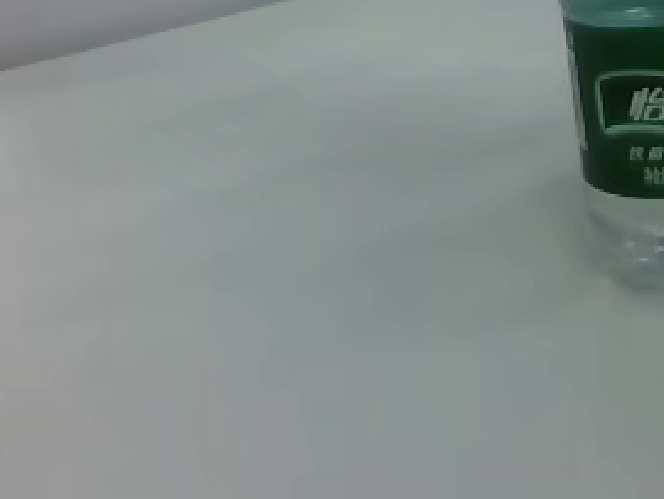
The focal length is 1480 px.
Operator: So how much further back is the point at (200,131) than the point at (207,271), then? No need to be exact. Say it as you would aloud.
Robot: fourteen centimetres
